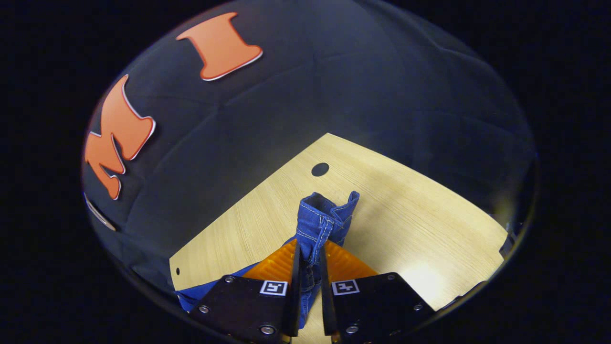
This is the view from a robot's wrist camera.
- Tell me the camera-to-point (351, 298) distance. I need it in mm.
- 54 millimetres
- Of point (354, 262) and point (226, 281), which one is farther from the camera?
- point (354, 262)
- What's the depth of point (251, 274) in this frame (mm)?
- 84 millimetres
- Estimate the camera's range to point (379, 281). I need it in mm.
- 63 millimetres
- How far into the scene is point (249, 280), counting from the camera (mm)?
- 71 millimetres
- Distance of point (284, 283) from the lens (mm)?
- 70 millimetres
